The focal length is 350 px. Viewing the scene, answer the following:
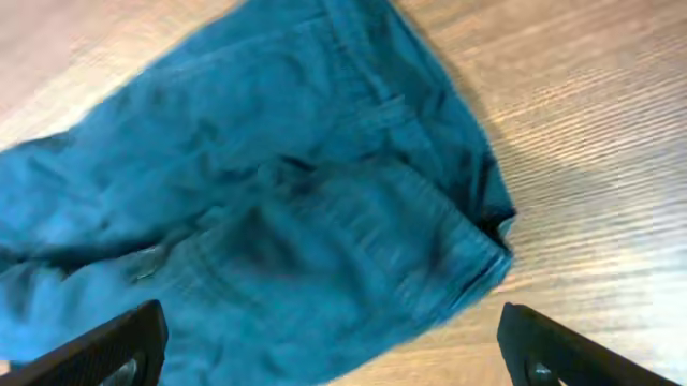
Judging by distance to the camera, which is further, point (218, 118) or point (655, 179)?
point (218, 118)

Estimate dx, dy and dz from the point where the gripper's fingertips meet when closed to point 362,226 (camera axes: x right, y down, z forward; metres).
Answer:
(0.013, -0.015, 0.102)

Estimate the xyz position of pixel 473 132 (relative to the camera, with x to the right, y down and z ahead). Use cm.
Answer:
(6.9, -3.1, 17.9)

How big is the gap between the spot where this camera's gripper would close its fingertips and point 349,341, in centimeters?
13.6

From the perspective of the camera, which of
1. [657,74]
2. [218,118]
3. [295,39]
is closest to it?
[657,74]

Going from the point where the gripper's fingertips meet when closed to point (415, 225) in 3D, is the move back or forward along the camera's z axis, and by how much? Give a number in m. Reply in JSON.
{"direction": "forward", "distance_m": 0.095}

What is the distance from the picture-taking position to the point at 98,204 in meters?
0.278

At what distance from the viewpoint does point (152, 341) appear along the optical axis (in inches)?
3.44

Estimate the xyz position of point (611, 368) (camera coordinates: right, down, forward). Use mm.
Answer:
(47, 31, 60)

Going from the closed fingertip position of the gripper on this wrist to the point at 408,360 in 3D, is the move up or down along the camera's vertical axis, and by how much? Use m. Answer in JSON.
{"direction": "down", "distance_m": 0.069}

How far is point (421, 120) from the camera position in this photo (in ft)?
0.612

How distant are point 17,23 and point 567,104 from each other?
0.399m

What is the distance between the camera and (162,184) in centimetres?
25.3

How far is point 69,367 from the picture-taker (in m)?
0.061

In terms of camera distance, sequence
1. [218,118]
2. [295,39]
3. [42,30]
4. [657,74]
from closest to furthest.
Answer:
[657,74] → [295,39] → [218,118] → [42,30]

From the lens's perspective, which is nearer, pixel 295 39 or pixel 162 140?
pixel 295 39

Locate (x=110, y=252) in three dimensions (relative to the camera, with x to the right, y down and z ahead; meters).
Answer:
(-0.190, 0.050, 0.286)

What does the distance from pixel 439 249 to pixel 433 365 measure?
77mm

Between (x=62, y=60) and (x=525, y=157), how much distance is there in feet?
1.106

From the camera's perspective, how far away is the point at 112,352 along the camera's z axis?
72 millimetres

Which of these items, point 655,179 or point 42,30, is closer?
point 655,179

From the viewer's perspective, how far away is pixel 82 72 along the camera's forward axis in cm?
26.6

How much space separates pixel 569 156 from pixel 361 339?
0.154m

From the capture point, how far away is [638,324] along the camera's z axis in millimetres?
169

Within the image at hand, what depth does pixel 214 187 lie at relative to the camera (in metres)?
0.239

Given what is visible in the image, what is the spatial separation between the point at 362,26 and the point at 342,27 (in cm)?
1.1

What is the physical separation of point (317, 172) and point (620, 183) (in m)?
0.155
